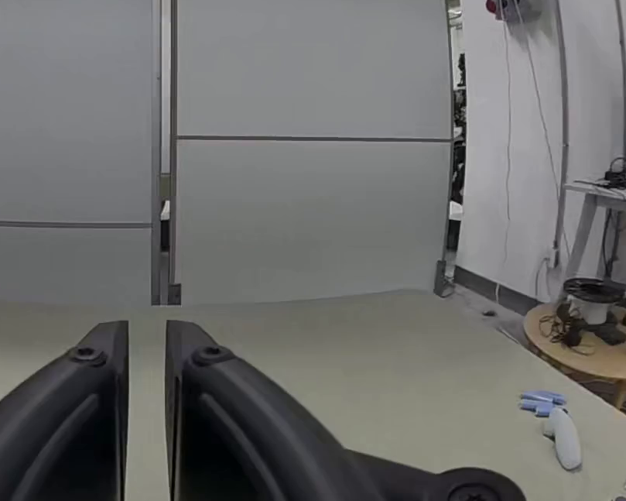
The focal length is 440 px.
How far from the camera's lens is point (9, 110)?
112.6 centimetres

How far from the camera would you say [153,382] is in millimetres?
772

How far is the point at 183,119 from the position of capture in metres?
1.36

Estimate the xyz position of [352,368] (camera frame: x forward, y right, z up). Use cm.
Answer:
(91.9, 9.1, -24.2)

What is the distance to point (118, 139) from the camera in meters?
1.30

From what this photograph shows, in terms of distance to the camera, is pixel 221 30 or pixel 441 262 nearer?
pixel 221 30

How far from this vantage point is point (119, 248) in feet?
4.61

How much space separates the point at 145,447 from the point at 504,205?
222.5 cm

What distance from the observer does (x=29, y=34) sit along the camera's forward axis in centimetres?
108.3

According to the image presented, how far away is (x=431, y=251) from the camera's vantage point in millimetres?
1959

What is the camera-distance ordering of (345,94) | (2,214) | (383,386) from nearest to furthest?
(383,386), (2,214), (345,94)

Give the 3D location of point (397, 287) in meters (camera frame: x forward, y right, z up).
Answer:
(1.922, 0.365, -0.164)

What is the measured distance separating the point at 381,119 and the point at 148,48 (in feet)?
3.02

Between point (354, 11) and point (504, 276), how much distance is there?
1580 millimetres

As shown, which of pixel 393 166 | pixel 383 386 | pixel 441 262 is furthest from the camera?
pixel 441 262

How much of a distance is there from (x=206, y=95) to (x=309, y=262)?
0.73m

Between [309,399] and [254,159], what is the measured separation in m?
0.94

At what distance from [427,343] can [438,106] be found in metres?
1.12

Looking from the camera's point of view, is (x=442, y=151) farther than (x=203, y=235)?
Yes

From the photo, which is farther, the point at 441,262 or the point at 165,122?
the point at 441,262

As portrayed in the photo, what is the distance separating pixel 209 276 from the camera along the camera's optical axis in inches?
60.90

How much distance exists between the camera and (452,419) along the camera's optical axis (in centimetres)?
76.7

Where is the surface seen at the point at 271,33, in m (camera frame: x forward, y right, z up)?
(1.414, -0.112, 0.744)
